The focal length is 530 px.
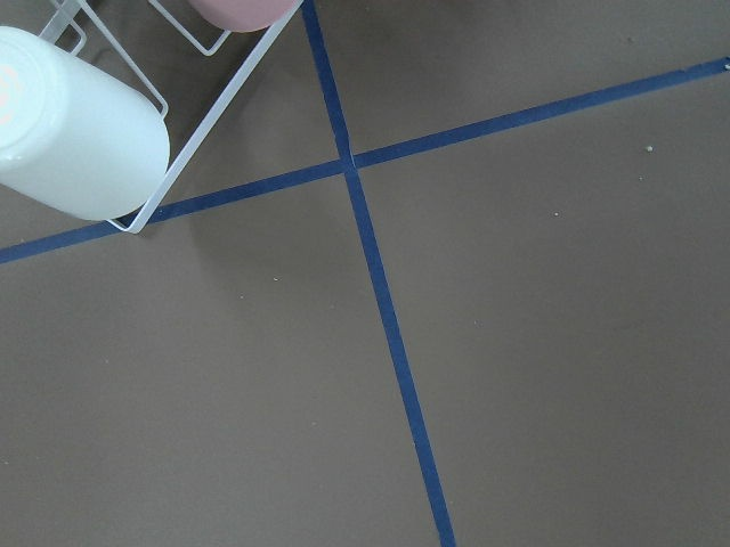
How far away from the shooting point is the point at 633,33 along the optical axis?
1.172 feet

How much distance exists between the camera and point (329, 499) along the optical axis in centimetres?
35.2

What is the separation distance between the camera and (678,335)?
34.9 cm

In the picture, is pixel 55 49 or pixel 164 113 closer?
pixel 55 49

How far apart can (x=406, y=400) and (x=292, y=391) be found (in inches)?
3.01

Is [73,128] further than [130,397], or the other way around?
[130,397]

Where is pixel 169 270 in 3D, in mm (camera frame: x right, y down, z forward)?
(-133, -4, 361)

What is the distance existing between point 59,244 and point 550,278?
1.094 feet

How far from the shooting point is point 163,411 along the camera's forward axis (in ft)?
1.173

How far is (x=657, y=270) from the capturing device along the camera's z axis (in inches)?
13.83

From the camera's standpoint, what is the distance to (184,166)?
0.363 metres

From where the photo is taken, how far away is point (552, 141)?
1.169 ft

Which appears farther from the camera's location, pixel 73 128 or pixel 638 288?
pixel 638 288

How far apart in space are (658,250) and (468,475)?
0.196 m

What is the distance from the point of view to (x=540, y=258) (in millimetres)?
354

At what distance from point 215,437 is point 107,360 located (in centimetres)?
9.0

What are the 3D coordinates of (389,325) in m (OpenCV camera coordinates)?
(0.016, 0.033, 0.355)

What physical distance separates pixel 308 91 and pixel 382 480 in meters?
0.267

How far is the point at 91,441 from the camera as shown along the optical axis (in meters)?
0.358

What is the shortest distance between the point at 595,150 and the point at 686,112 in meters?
0.066

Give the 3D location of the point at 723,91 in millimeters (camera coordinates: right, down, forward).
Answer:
(240, -124, 354)
